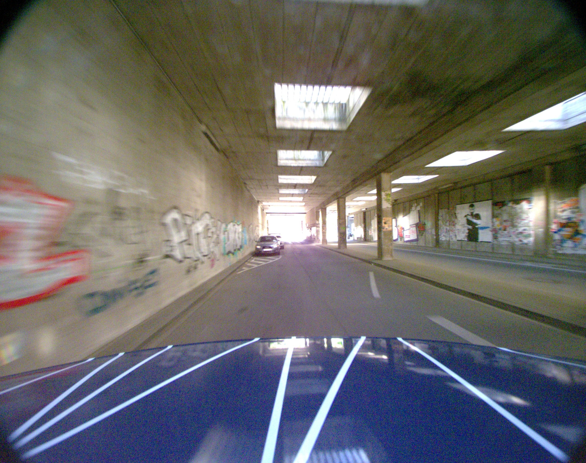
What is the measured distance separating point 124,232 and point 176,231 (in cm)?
157

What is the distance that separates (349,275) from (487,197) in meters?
12.1

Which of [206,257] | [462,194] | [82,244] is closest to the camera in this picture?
[82,244]

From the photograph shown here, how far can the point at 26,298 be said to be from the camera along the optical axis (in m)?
1.98

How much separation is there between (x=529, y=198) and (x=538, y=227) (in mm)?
1716

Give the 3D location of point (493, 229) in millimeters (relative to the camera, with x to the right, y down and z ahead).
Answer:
(12336, -282, 12735)

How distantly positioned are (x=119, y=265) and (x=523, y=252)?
17118 mm

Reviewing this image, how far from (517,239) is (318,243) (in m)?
18.3

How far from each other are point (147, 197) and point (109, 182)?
0.86 metres

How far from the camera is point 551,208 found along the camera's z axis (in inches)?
391

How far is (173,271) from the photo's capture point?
4.65 metres

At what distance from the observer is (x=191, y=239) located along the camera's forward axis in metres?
5.61

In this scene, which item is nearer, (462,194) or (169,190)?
(169,190)

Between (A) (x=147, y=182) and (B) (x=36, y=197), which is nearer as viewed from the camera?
(B) (x=36, y=197)

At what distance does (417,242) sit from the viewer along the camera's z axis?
19.9 m

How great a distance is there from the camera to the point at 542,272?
24.8 ft

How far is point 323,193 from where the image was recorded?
56.9 ft

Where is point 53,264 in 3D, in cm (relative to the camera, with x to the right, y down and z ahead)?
(-259, 33, 221)

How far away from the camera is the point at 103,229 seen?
2.85 m

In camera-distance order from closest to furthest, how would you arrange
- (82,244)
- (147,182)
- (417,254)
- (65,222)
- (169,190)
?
(65,222) < (82,244) < (147,182) < (169,190) < (417,254)

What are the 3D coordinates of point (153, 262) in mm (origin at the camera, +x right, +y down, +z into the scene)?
(-2695, 555, 3931)

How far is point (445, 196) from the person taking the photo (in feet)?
53.9

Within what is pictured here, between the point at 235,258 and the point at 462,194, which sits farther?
the point at 462,194
